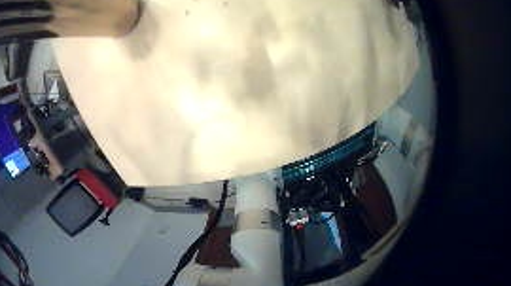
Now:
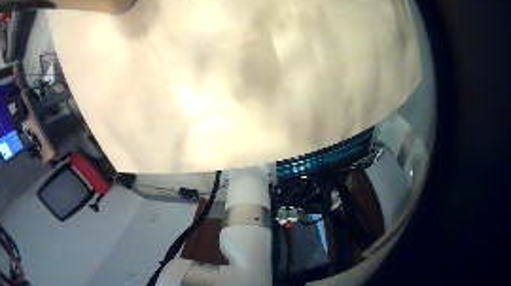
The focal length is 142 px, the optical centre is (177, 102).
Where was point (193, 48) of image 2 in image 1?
[193, 65]
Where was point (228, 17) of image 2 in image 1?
[223, 34]
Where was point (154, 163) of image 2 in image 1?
[162, 176]
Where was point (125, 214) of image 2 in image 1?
[136, 227]
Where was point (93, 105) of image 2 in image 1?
[100, 122]
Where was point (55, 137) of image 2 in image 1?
[63, 153]
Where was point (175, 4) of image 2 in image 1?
[173, 25]
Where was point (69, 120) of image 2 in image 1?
[75, 136]
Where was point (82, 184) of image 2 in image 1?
[91, 199]
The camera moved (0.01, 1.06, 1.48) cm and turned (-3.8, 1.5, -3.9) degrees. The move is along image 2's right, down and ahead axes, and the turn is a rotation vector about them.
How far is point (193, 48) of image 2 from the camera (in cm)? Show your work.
In image 1: (193, 65)
Lens distortion: small
With the camera's turn undone = (193, 65) rotated by (3.8, -1.5, 3.9) degrees = (192, 56)
Parallax in y = 56 - 48 = 8 px, too small to triangulate
Depth by eye ≈ 23.1 cm
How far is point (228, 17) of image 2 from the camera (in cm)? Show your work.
In image 1: (223, 34)
Lens distortion: too large to triangulate
Depth by eye ≈ 19.5 cm
